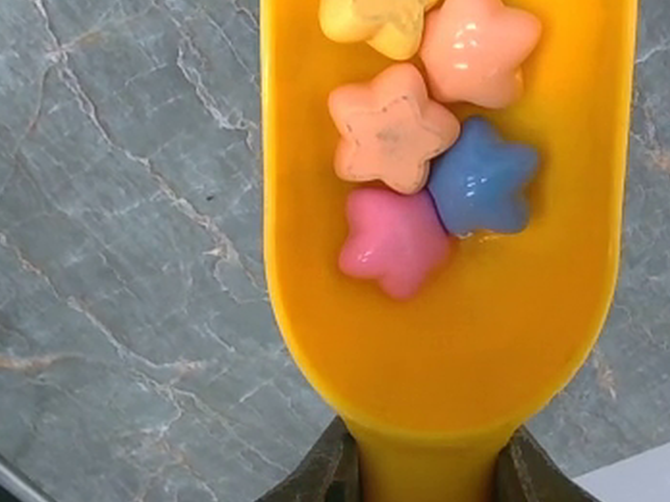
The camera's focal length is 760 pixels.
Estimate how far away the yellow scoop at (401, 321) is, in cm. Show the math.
Physical size ≈ 5.2 cm
Endpoints: (280, 321), (601, 321)
Size in the image = 601 − 280 = 321 px
Distance = focal length × physical size / size in the image = 760 × 5.2 / 321 = 12.3 cm
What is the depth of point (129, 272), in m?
0.331
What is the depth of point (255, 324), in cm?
37.2
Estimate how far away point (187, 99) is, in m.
0.285
